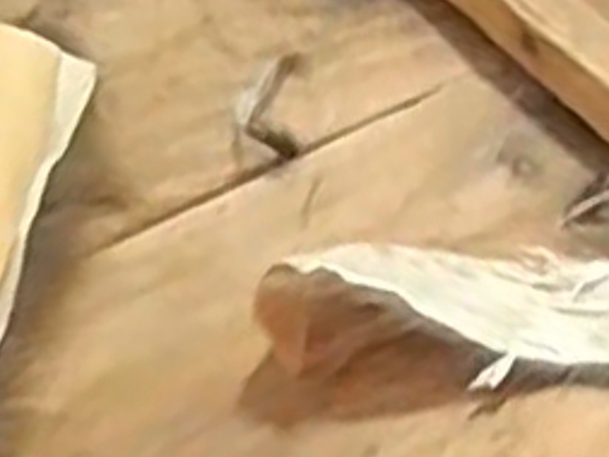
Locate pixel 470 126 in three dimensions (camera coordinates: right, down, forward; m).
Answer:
(0.069, -0.042, 0.579)

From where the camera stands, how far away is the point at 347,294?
1.543ft

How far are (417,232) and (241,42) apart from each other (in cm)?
12.7

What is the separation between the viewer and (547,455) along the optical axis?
0.472m

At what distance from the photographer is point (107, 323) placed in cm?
51.4

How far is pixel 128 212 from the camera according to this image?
55.4cm

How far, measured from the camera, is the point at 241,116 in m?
0.576

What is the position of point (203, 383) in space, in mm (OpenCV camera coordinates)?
(-35, 54, 495)

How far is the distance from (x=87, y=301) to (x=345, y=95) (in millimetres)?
147

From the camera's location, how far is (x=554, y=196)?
54.9 cm

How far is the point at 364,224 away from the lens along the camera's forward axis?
54.5 cm

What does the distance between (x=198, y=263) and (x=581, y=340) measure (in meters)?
0.146

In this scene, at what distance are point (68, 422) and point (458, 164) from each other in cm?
18.6

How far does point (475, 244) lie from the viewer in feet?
1.759

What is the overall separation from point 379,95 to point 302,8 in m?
0.060

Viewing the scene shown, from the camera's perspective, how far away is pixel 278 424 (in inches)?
19.07

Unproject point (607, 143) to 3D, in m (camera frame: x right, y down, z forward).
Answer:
(0.122, -0.034, 0.556)
